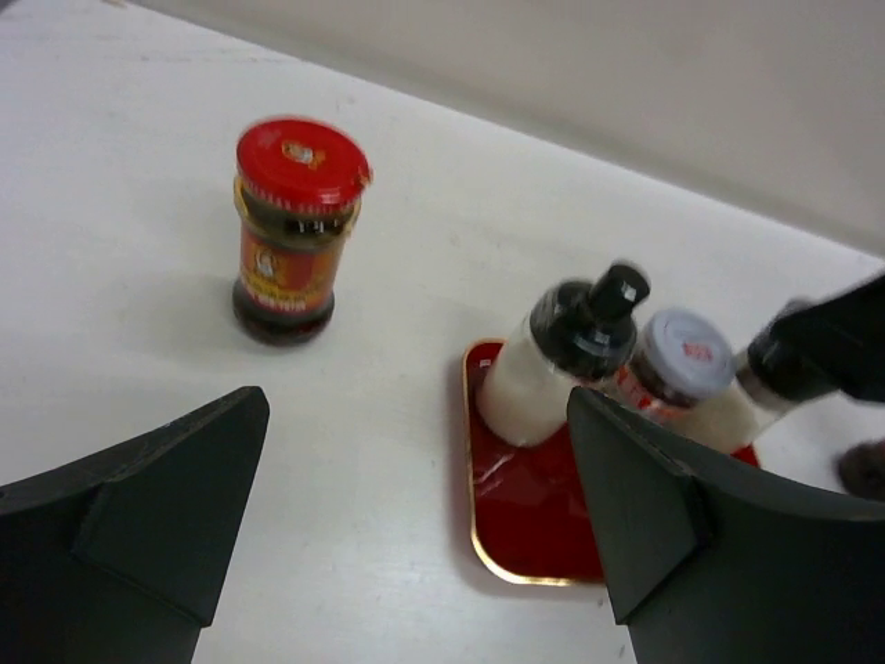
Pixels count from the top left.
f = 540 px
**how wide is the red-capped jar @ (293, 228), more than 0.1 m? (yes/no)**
no

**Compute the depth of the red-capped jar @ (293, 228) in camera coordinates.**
Estimated at 26.9 cm.

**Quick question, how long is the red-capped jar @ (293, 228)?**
12.3 cm, roughly.

